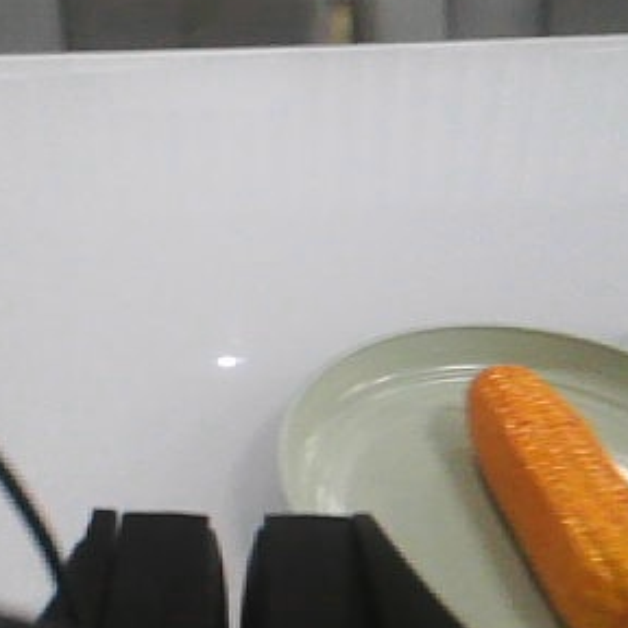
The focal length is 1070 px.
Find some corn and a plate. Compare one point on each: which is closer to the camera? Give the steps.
Corn: pixel (607, 563), depth ≈ 34.5 cm
Plate: pixel (373, 439), depth ≈ 44.5 cm
Compare the depths: 34.5 < 44.5
Answer: corn
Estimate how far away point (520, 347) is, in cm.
48.3
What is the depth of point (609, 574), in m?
0.343
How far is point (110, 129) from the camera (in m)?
0.754
